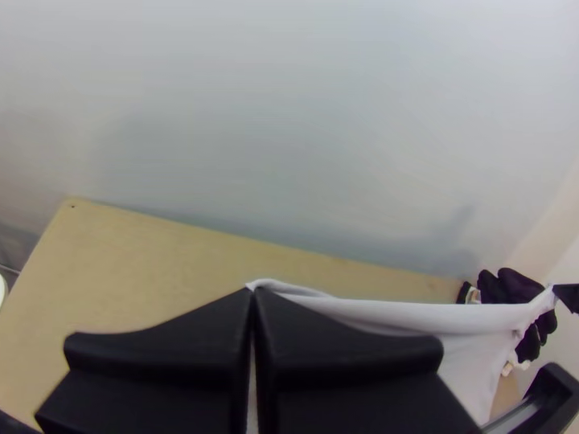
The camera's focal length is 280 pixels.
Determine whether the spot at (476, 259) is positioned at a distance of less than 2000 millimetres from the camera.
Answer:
yes
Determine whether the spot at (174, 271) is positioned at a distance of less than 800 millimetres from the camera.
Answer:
yes
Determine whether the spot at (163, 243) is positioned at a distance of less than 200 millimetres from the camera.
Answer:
no
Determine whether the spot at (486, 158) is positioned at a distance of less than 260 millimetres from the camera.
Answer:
no
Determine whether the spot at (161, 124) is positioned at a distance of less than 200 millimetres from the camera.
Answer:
no
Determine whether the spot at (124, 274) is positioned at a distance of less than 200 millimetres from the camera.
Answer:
no
